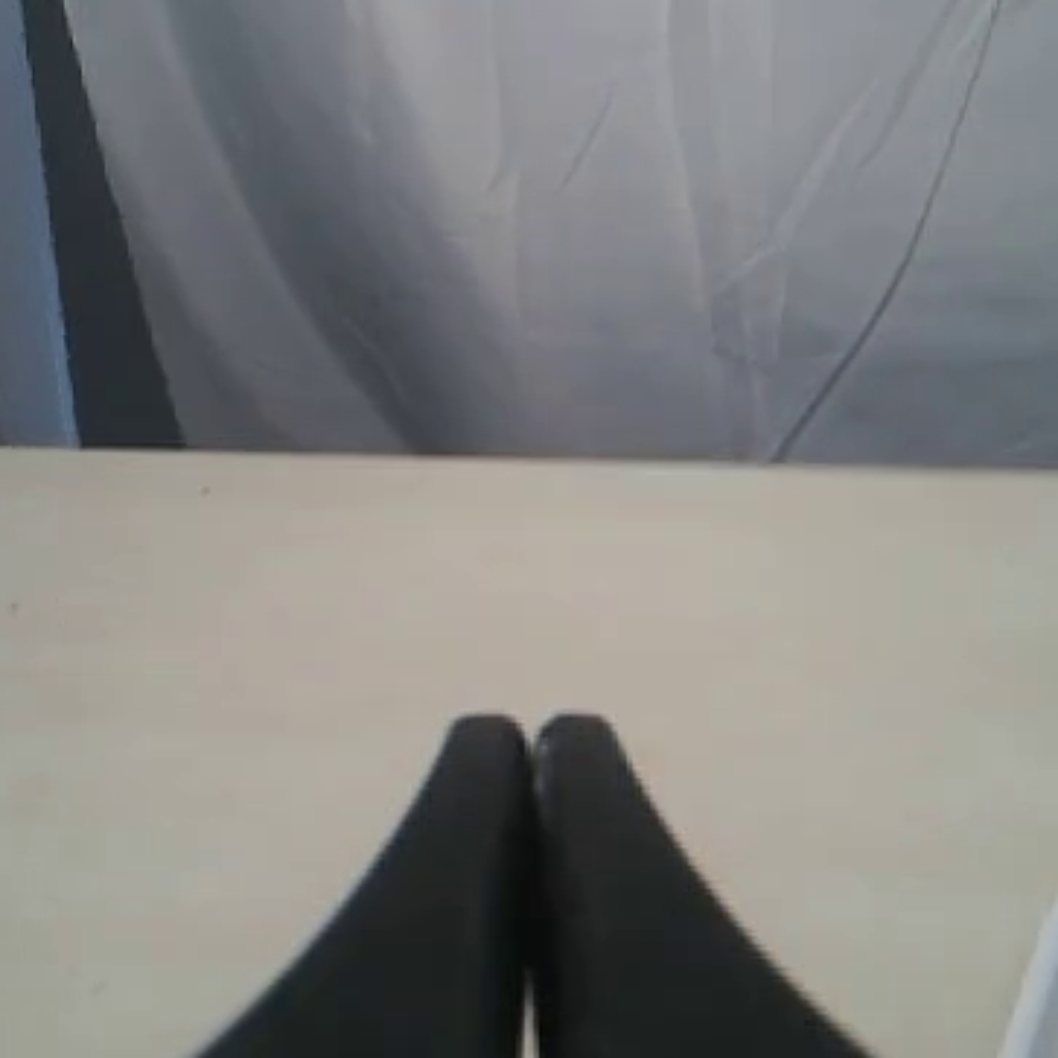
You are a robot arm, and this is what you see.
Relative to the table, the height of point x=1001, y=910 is 0.0cm.
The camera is 29.2cm above the table.
